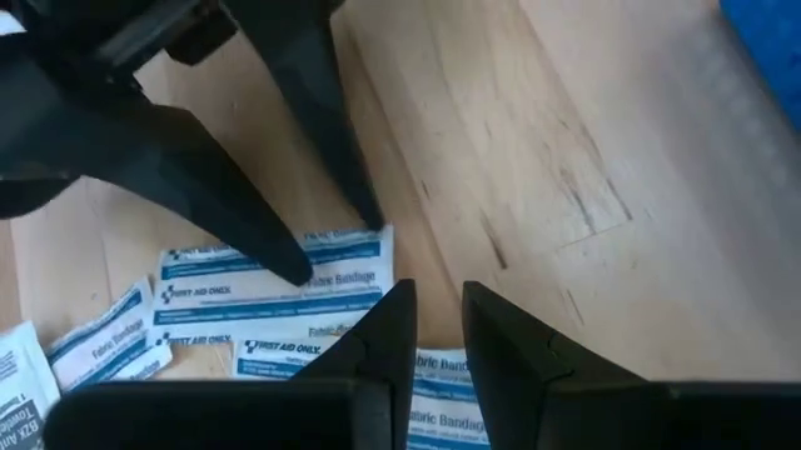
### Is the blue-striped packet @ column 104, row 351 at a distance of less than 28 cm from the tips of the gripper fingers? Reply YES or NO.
YES

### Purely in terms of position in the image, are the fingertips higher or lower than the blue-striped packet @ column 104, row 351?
higher

